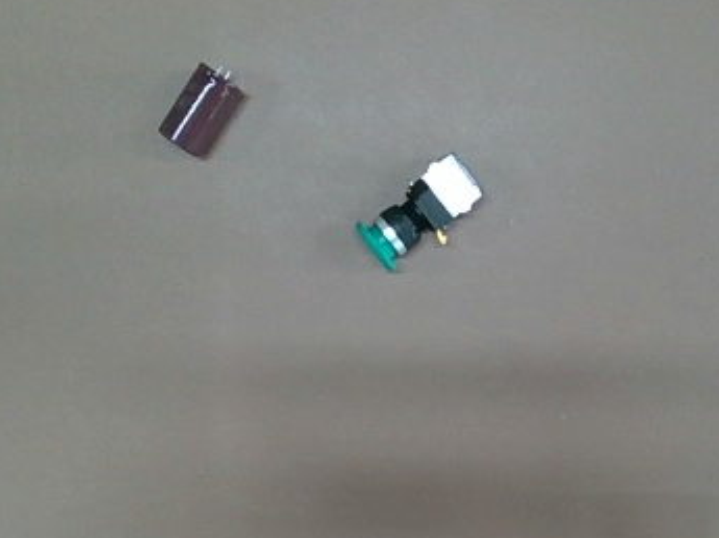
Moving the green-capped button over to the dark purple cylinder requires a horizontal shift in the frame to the left.
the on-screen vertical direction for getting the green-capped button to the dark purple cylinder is up
